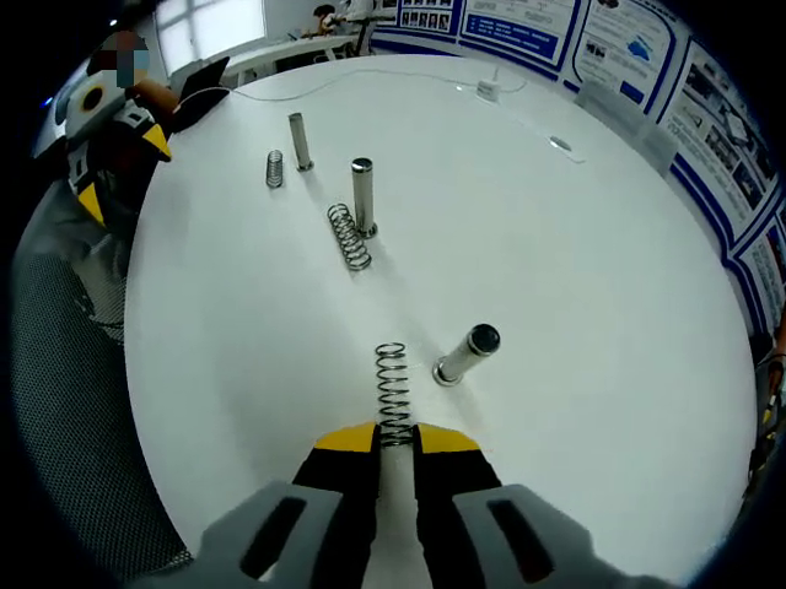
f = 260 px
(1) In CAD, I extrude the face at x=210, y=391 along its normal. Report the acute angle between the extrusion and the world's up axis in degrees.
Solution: ~0°
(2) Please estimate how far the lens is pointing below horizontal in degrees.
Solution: ~62°
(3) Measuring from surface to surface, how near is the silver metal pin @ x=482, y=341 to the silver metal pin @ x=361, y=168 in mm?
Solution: ~94 millimeters
